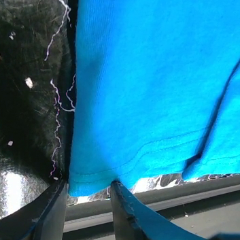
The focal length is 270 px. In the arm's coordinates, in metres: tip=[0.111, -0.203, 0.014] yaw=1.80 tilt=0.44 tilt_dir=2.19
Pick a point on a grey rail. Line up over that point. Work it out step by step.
Grey rail: pixel (198, 192)
Going straight down, the gripper lands at: (86, 187)
Gap right in the image ≈ 0.111 m
Gap up in the image ≈ -0.064 m
Image right, in the arm's axes = (cos(yaw), sin(yaw)) = (cos(1.80), sin(1.80)) = (-0.227, 0.974)
Image up, in the arm's axes = (-sin(yaw), cos(yaw)) = (-0.974, -0.227)
Move = gap right × image right + gap up × image up = 0.111 × (-0.227, 0.974) + (-0.064) × (-0.974, -0.227) = (0.037, 0.123) m
Goal = tip + move = (0.111, -0.203) + (0.037, 0.123) = (0.148, -0.080) m
Length of the move = √(0.037² + 0.123²) = 0.128 m
Lined up to begin with (within 0.02 m)? 0.128 ≥ 0.02, so no
